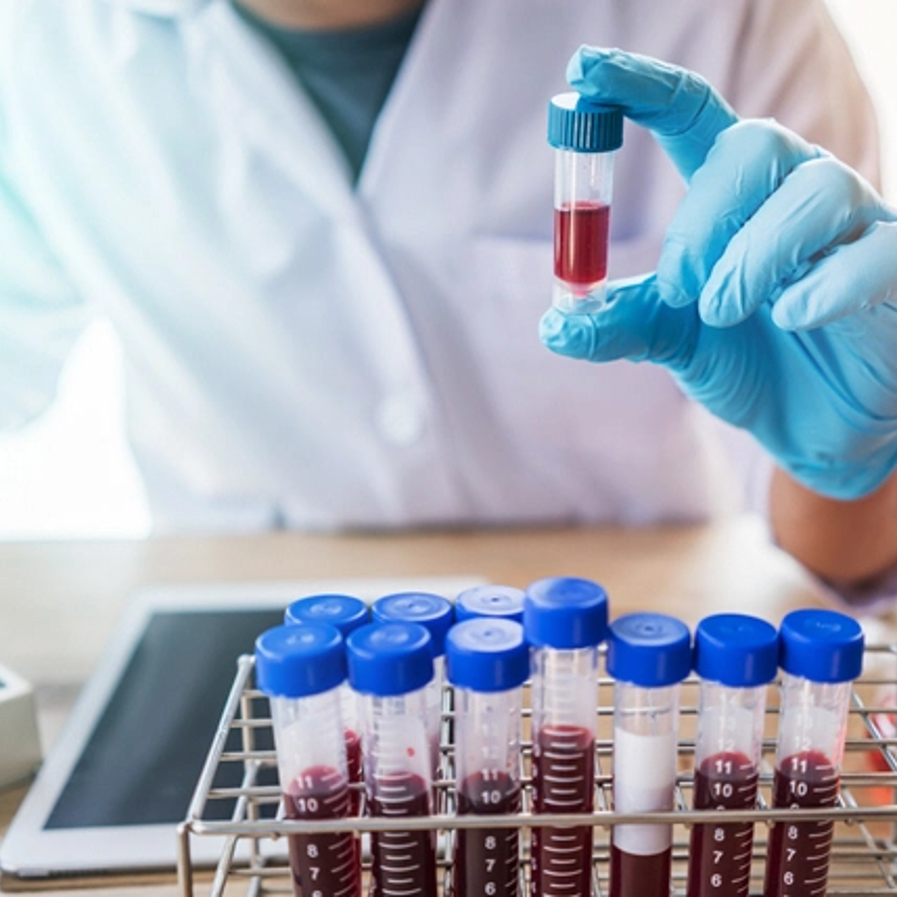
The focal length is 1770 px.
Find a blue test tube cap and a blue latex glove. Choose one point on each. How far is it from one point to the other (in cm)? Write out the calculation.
Blue test tube cap: at (300, 659), depth ≈ 42.4 cm
Blue latex glove: at (772, 287), depth ≈ 47.6 cm
Offset across the image ≈ 15.3 cm
Depth offset = 47.6 - 42.4 = 5.2 cm
Straight-line distance = √(offset across the image² + depth offset²) = √(15.3² + 5.2²) = 16.2 cm
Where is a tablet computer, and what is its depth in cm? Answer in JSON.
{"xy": [155, 728], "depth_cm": 57.7}
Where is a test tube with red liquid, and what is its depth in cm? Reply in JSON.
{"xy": [582, 197], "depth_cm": 48.2}
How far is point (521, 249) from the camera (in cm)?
74.6
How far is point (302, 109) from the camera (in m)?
0.73
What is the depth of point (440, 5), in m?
0.72
